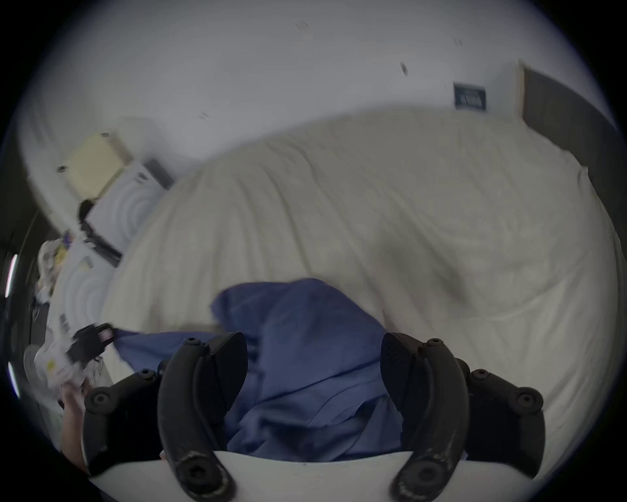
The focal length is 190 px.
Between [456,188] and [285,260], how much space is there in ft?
0.960

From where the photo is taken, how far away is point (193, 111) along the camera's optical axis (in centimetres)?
66.1

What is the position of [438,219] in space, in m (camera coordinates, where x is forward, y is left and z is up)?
(0.215, -0.170, 0.044)

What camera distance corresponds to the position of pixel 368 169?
12.35 inches

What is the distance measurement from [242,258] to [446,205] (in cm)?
33.2

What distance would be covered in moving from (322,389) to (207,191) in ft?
2.040

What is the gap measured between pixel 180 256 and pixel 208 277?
16.3 cm

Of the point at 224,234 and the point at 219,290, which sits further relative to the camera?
the point at 224,234

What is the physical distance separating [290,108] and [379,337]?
0.907m

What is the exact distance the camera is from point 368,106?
0.532 meters

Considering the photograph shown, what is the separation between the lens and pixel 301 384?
157mm

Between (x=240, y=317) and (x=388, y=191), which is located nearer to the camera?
(x=240, y=317)

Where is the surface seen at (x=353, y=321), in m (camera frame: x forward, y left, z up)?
(0.178, -0.041, -0.071)

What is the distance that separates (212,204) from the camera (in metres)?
0.455

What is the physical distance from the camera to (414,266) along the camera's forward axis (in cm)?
19.7

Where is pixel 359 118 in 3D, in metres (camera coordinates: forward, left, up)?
(0.473, -0.142, 0.414)

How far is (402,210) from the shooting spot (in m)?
0.241

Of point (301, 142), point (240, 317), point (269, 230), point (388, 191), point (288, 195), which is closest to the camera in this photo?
point (240, 317)

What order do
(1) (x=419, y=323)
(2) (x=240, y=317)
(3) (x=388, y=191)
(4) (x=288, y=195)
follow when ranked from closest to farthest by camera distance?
1. (1) (x=419, y=323)
2. (2) (x=240, y=317)
3. (3) (x=388, y=191)
4. (4) (x=288, y=195)

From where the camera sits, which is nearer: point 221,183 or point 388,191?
point 388,191

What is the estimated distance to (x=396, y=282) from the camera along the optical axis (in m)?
0.196

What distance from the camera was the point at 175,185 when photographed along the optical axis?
807mm

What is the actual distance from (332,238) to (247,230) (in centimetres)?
17.1
